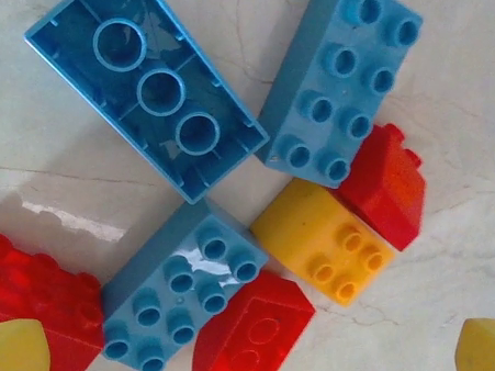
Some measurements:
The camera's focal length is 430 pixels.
Tell me which way, left or right, the TCP should go for the upside-down blue brick at pixel (147, 75).
=> left
Are the gripper fingertips closer than 20 centimeters to the small red brick at pixel (255, 338)?
=> yes
how far till the fingertips are even with the upside-down blue brick at pixel (147, 75)
=> 4.5 centimeters
Looking at this wrist-camera photo, should the end effector go up or down to be pointed right at the upside-down blue brick at pixel (147, 75)?
=> up
